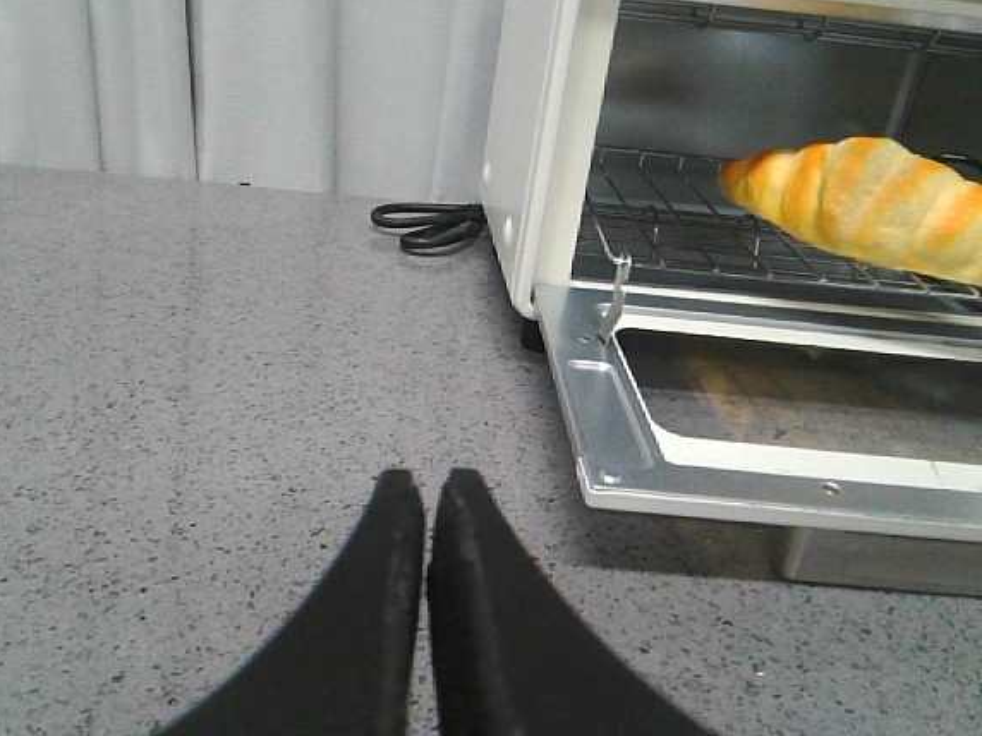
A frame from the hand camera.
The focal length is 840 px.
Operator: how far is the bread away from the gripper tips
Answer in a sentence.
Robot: The Euclidean distance from the gripper fingertips to the bread is 33.0 cm.
